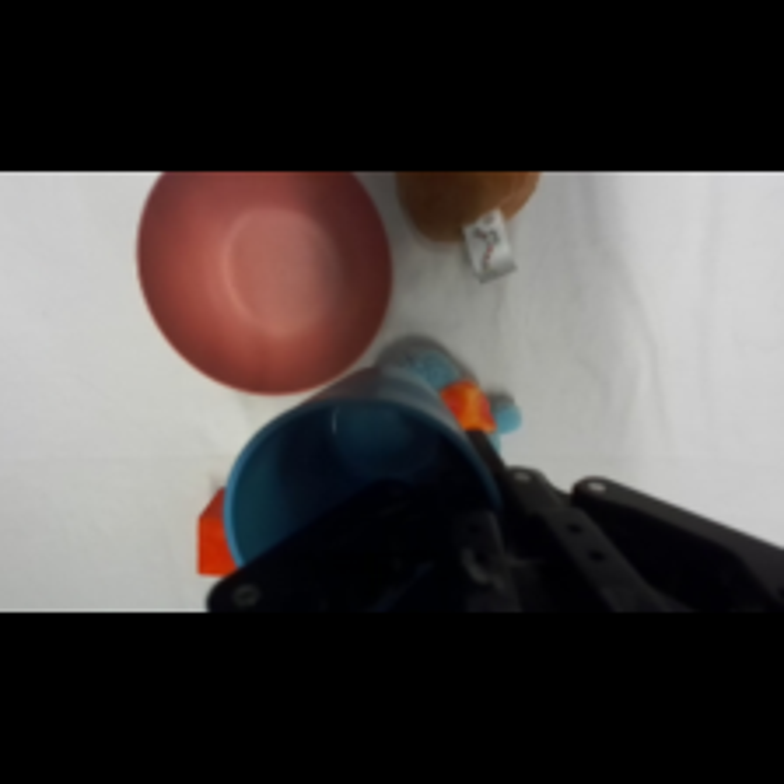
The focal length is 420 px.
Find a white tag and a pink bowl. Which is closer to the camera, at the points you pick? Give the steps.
White tag: at (491, 243), depth: about 27.9 cm
Pink bowl: at (264, 278), depth: about 34.4 cm
Compare the depths: 27.9 < 34.4
Answer: white tag
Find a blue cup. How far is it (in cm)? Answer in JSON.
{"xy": [341, 477], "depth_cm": 17.7}
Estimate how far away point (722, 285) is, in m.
0.350
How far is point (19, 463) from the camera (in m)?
0.390
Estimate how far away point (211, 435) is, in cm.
38.4
